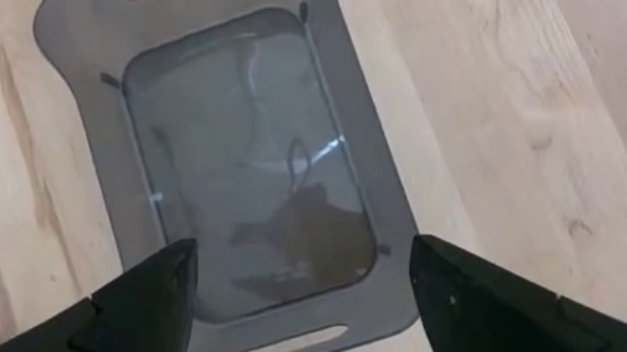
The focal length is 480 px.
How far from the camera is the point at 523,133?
0.948ft

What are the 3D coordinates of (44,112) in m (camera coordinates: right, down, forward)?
(-0.172, -0.041, 0.286)

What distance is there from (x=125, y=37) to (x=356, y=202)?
0.538ft

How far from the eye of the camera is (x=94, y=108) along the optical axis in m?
0.251

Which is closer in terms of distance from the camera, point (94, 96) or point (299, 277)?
point (94, 96)

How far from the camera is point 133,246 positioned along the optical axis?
0.248m

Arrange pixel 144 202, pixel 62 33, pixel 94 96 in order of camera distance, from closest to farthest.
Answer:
pixel 62 33
pixel 94 96
pixel 144 202

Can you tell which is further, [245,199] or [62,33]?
[245,199]

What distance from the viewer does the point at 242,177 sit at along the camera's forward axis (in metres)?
0.284

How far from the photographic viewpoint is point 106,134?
256mm

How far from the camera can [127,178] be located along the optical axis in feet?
0.863

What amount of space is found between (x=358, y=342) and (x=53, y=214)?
7.97 inches

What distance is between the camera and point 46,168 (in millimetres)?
284

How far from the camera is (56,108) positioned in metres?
0.287

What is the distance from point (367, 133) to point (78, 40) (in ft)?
0.549

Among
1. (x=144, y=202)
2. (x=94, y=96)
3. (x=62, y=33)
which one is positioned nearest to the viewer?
(x=62, y=33)

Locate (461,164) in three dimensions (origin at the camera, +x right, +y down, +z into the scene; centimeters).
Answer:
(8.4, -0.7, 28.8)

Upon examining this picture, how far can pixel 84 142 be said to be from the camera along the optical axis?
0.935 ft

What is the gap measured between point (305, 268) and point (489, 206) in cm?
11.1

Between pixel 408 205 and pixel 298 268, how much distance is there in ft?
0.241

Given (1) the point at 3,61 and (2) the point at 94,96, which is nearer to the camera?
(2) the point at 94,96

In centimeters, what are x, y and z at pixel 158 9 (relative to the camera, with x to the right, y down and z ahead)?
(-8.6, -9.2, 25.3)
